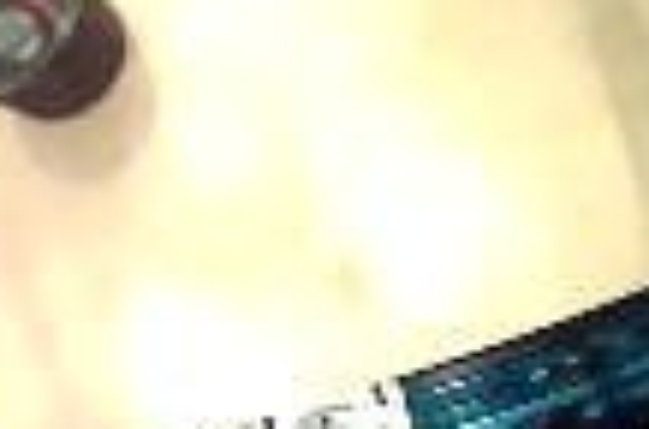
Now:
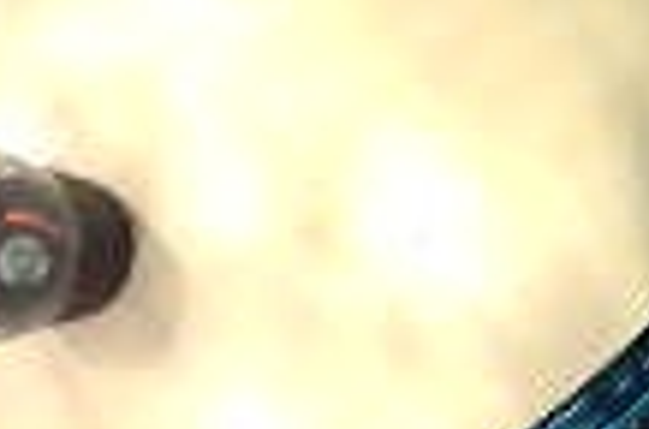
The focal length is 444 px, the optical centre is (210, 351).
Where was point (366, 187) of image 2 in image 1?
[353, 84]
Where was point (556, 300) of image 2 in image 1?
[497, 252]
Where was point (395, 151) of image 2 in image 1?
[391, 63]
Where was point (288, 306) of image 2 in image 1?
[245, 166]
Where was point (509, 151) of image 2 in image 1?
[496, 103]
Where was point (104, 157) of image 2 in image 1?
out of view
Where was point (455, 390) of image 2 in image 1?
[376, 300]
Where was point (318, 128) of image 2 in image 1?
[328, 19]
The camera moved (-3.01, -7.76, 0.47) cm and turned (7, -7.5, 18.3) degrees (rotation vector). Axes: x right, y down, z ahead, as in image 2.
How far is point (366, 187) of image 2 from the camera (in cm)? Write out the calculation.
Same point in image 1: (353, 84)
Lens distortion: too large to triangulate
Depth by eye ~ 30.8 cm
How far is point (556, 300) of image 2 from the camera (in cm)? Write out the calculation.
Same point in image 1: (497, 252)
Lens distortion: too large to triangulate
Depth by eye ~ 28.9 cm
